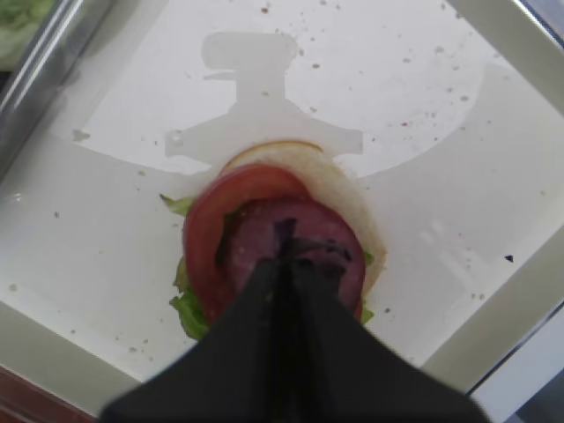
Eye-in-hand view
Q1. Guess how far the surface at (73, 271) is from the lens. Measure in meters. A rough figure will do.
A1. Close to 0.21 meters.

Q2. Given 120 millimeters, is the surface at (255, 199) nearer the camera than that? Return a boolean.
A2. false

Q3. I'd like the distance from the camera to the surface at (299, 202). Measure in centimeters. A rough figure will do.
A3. The camera is 17 centimeters from the surface at (299, 202).

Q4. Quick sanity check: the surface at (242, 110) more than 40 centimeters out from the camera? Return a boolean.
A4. false

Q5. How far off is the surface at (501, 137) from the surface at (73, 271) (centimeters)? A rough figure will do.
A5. approx 21 centimeters

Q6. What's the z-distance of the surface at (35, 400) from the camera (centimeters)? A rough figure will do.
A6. 20 centimeters from the camera.

